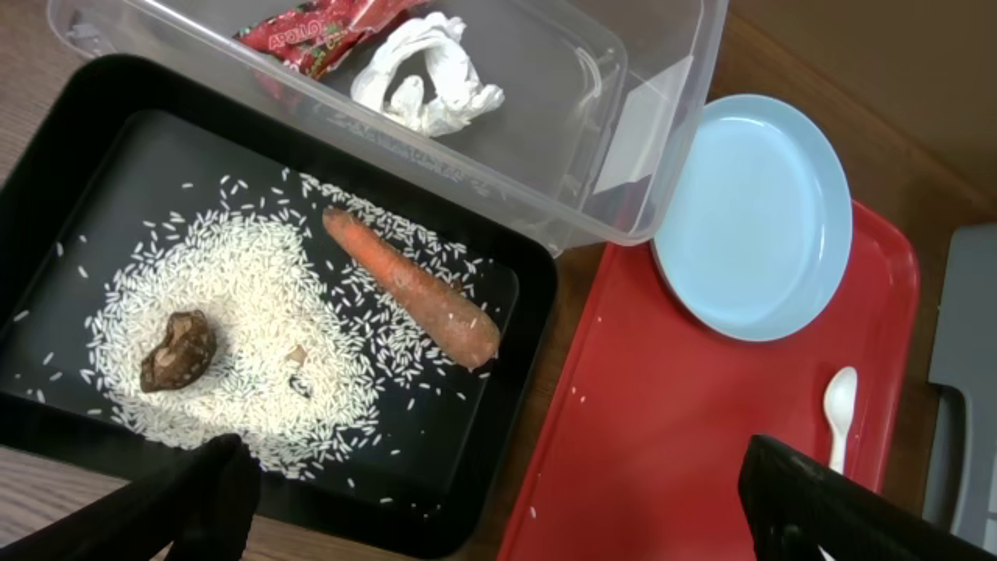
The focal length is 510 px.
Prompt: Tell me the distance between the camera and the black tray at <144, 133>. Measure in meters.
Response: about 0.279m

Prompt: What's the horizontal offset of the black tray at <144, 133> from the tool tip in this view, in meters?
Response: left: 0.198m

Prompt: How much do I need to move up or down, in my own frame, to center the gripper on the black tray at <144, 133>, in meters?
Response: up: 0.024m

